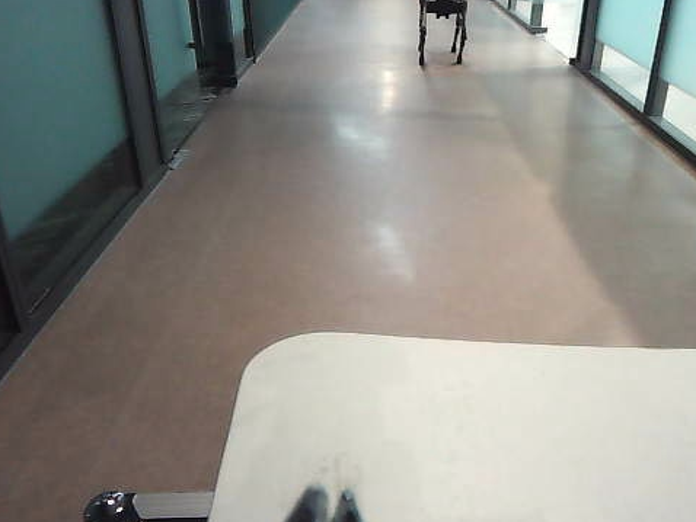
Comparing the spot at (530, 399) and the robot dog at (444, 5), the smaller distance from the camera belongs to the spot at (530, 399).
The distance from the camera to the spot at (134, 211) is 241.2 cm.
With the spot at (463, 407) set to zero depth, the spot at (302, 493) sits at -4.9 cm.
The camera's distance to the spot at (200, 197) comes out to 253.6 cm.
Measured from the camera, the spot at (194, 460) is 134.7 cm away.
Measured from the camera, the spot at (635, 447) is 32.8 cm away.
